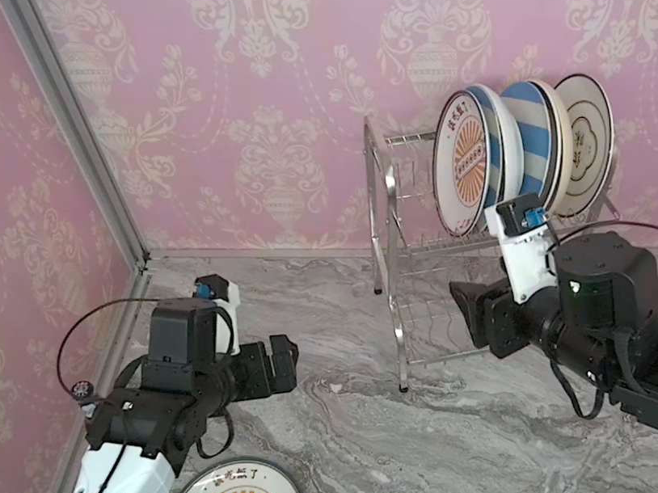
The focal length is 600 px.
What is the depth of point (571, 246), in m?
0.47
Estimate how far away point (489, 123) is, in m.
0.77
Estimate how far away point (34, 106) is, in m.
0.94
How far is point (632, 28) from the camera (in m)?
0.91
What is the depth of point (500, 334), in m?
0.56
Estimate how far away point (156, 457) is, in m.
0.50
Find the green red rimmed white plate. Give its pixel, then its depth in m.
(568, 149), 0.772 m
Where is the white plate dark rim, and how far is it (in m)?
(592, 123), 0.838 m
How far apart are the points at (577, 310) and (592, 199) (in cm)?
41.5
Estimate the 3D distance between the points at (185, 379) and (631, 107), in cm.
85.4
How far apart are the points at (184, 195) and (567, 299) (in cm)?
91.6
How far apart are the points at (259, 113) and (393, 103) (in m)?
0.23
